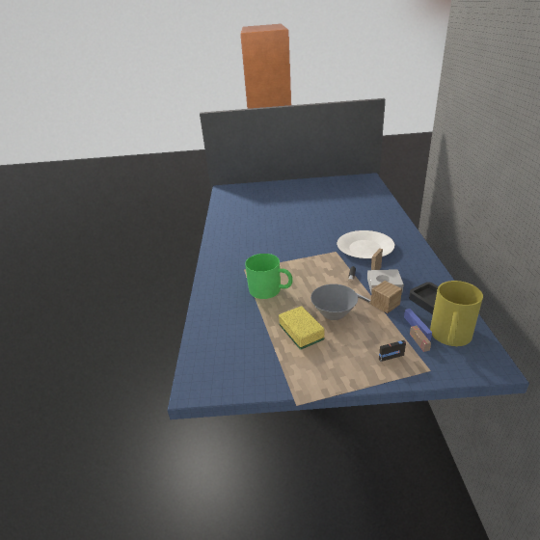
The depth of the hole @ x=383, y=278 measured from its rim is 1.3 cm.
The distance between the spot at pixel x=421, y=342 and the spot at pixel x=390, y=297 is 12.1 cm.
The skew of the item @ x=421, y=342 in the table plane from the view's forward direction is 10°.
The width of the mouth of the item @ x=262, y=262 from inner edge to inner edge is 7.9 cm.
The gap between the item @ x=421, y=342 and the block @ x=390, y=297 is 7.3 cm.
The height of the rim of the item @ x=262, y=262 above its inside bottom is 7.4 cm.
